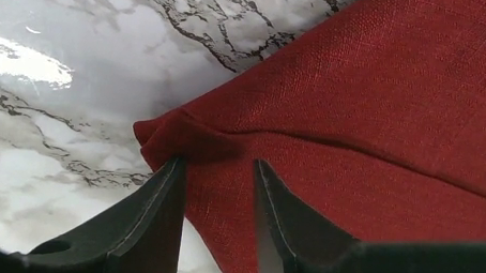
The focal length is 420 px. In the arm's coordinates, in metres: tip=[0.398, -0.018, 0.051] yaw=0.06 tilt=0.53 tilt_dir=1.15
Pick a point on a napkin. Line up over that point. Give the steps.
Napkin: at (405, 67)
Where the gripper would land: (208, 147)
Gap right in the picture: about 0.086 m
Gap up in the picture: about 0.025 m
Picture right, in the arm's axes = (cos(yaw), sin(yaw)) = (cos(0.06), sin(0.06)) = (0.998, 0.060)
Picture up, in the arm's axes = (-sin(yaw), cos(yaw)) = (-0.060, 0.998)
Move = gap right * picture right + gap up * picture up = 0.086 * (0.998, 0.060) + 0.025 * (-0.060, 0.998) = (0.084, 0.030) m
New position = tip + move = (0.398, -0.018) + (0.084, 0.030) = (0.482, 0.012) m
Length of the move = sqrt(0.084^2 + 0.030^2) = 0.089 m
Lined up to begin with (within 0.02 m)? 0.089 >= 0.02, so no
